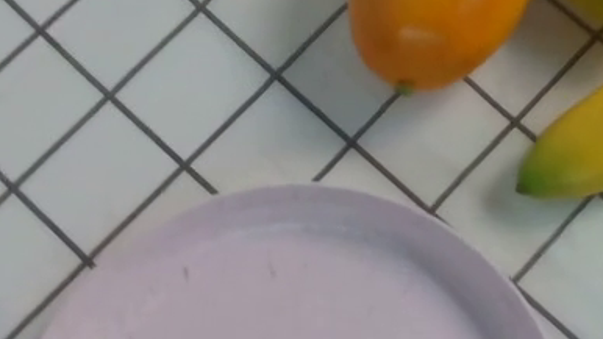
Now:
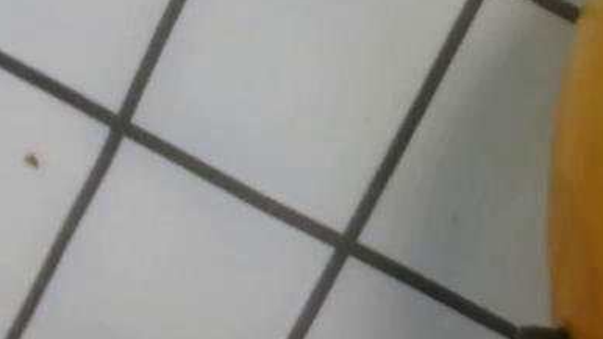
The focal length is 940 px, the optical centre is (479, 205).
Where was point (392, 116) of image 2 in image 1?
out of view
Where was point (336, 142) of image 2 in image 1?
out of view
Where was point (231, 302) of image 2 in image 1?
out of view
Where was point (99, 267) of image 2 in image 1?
out of view
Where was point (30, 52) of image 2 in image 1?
out of view
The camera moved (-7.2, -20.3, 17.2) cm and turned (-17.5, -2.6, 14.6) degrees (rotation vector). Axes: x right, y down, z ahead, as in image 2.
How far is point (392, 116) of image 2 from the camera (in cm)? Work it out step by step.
Match in image 1: out of view, so can't triangulate
Estimated depth ≈ 13.9 cm
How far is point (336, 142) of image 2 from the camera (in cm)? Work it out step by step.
Match in image 1: out of view, so can't triangulate
Estimated depth ≈ 14.1 cm
